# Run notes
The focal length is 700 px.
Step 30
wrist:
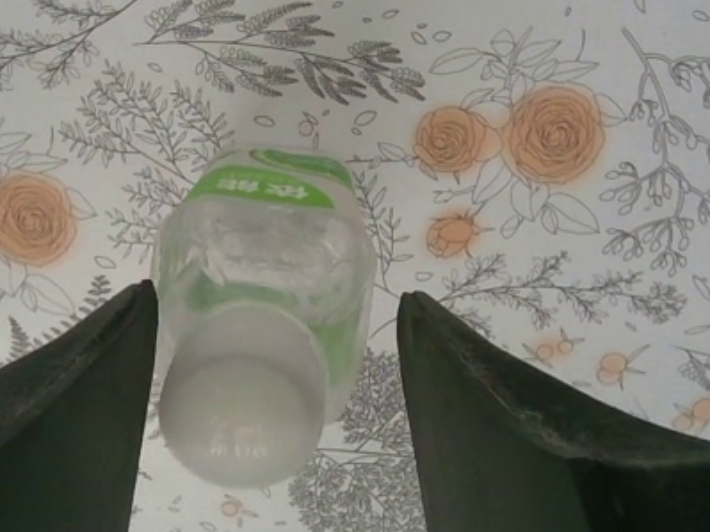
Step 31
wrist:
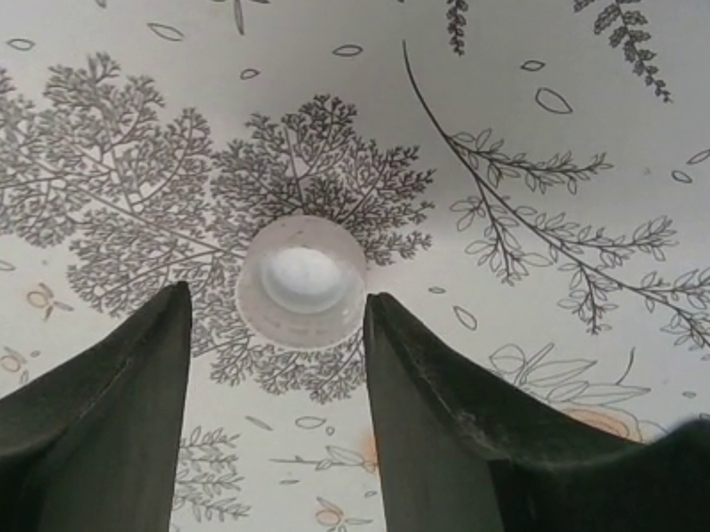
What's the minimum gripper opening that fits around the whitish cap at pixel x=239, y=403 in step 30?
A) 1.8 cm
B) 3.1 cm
B)
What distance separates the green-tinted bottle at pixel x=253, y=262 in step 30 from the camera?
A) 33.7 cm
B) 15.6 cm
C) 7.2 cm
B)
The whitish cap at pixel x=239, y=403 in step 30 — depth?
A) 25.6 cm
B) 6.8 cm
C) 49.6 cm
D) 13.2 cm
D)
